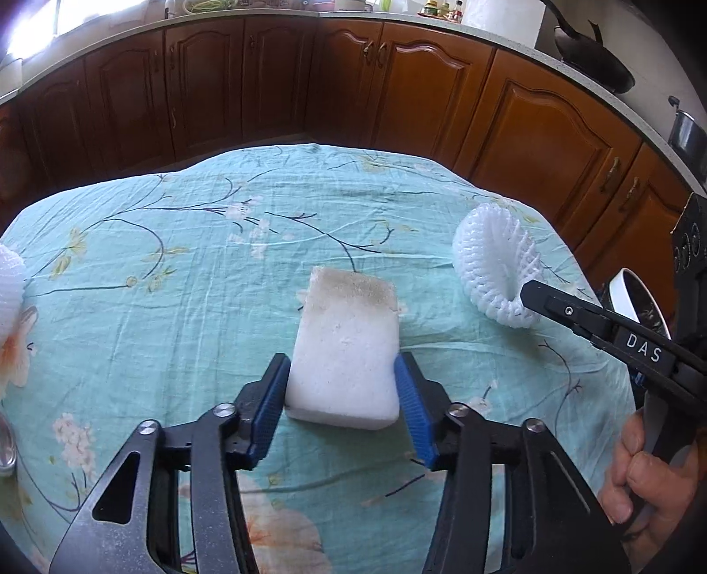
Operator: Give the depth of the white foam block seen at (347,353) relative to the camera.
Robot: The photo places the white foam block seen at (347,353) at a depth of 11.9 centimetres.
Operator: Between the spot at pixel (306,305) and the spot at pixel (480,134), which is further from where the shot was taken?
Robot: Ranking the spot at pixel (480,134) and the spot at pixel (306,305) by depth, the farther comes out as the spot at pixel (480,134).
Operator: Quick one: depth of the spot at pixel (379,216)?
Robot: The spot at pixel (379,216) appears at a camera distance of 23.1 centimetres.
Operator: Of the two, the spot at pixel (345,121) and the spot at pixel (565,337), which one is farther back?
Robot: In this photo, of the spot at pixel (345,121) and the spot at pixel (565,337), the more distant one is the spot at pixel (345,121).
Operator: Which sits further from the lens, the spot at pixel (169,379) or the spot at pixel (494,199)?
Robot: When the spot at pixel (494,199) and the spot at pixel (169,379) are compared by camera distance, the farther is the spot at pixel (494,199).
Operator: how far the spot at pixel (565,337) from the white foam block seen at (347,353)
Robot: The white foam block seen at (347,353) lies at a distance from the spot at pixel (565,337) of about 20.6 centimetres.
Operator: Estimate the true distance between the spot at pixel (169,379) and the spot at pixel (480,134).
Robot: Going straight from the spot at pixel (169,379) to the spot at pixel (480,134) covers 87.6 centimetres.
